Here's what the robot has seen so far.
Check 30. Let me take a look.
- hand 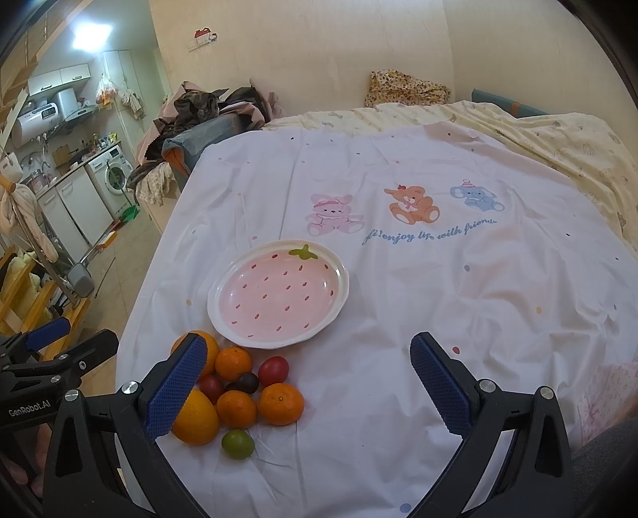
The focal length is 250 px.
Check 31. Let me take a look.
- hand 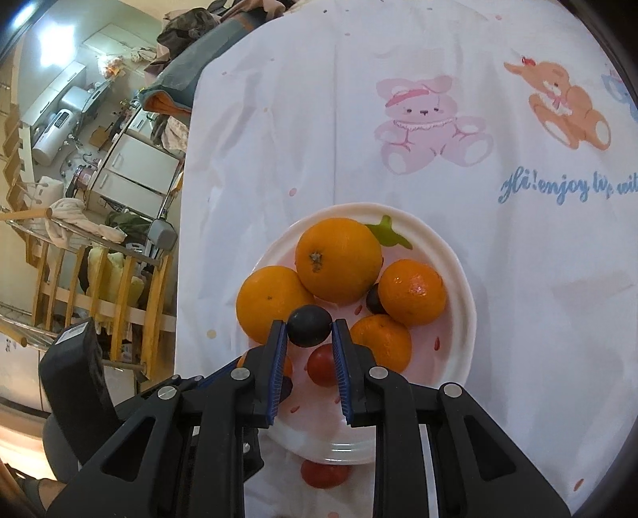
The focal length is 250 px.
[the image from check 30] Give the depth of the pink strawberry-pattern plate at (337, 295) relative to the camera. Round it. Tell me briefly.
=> I'd say 31 cm.
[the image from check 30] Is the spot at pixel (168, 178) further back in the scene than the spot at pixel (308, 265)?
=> Yep
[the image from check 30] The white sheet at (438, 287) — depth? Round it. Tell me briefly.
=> I'd estimate 29 cm.
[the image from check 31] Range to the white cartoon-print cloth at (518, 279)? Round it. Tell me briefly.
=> About 11 cm from the camera.
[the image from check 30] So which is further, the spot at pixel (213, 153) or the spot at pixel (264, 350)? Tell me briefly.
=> That would be the spot at pixel (213, 153).
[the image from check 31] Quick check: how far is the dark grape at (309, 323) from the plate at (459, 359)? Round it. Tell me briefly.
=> Just about 9 cm.
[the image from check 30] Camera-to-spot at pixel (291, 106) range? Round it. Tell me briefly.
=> Somewhere near 137 cm.
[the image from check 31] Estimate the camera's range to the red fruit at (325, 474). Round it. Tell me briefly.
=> 13 cm or so.
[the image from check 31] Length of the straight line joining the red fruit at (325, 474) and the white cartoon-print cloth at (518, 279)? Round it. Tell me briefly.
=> That's roughly 18 cm.
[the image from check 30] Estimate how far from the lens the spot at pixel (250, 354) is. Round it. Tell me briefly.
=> It's 28 cm away.
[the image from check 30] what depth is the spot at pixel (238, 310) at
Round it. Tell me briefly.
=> 33 cm.
